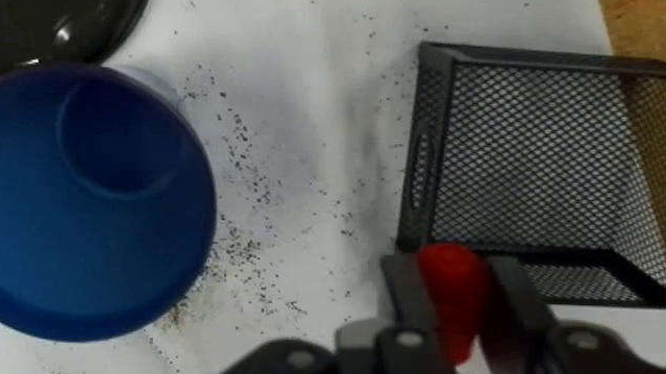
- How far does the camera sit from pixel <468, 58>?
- 29.1 cm
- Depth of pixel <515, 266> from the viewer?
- 16.2 cm
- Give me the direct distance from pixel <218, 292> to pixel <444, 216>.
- 11.3 cm
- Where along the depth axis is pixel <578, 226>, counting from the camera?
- 37.3 cm
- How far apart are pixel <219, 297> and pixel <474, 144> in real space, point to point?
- 14.0 cm
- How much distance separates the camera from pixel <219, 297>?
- 36.1 cm
